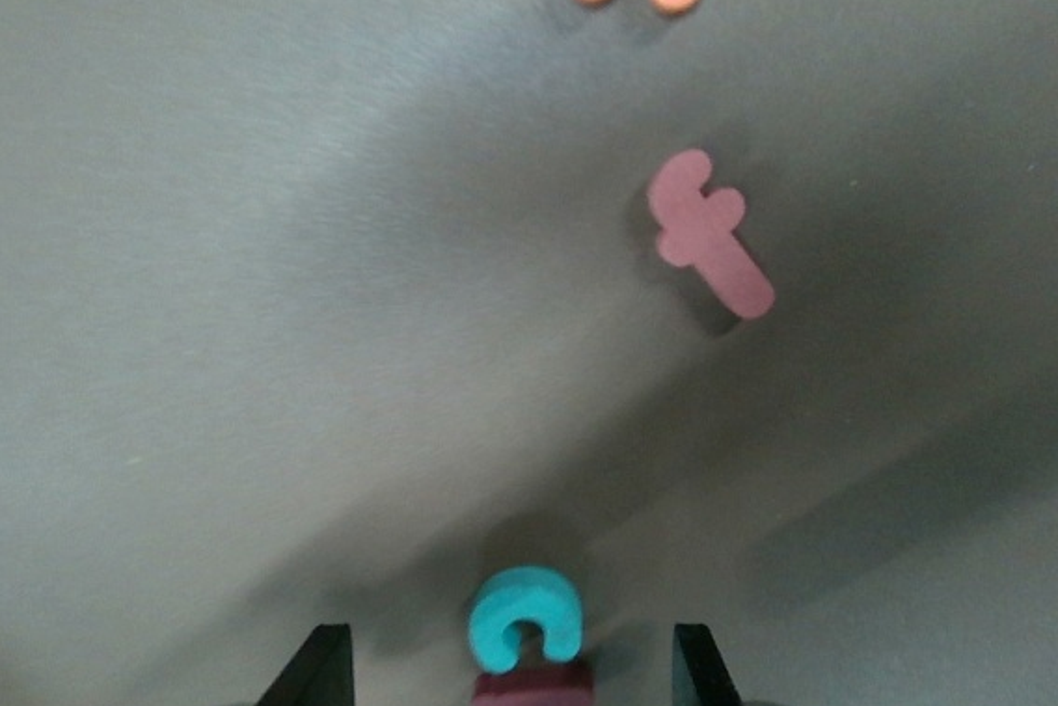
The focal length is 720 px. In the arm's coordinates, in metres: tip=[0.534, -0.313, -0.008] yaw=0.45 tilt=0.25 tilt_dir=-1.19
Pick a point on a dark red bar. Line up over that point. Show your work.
Dark red bar: pixel (529, 690)
Spot straight below the gripper: (511, 653)
Error right in the picture ≈ 0.004 m
Error up in the picture ≈ -0.006 m
Picture right, in the arm's axes = (cos(yaw), sin(yaw)) = (cos(0.45), sin(0.45)) = (0.900, 0.435)
Picture up, in the arm's axes = (-sin(yaw), cos(yaw)) = (-0.435, 0.900)
Move = error right * picture right + error up * picture up = 0.004 * (0.900, 0.435) + (-0.006) * (-0.435, 0.900) = (0.006, -0.004) m
New position = tip + move = (0.534, -0.313) + (0.006, -0.004) = (0.540, -0.317) m
Distance to move = sqrt(0.006^2 + (-0.004)^2) = 0.007 m
Already lined up (within 0.02 m)? 0.007 < 0.02, so yes
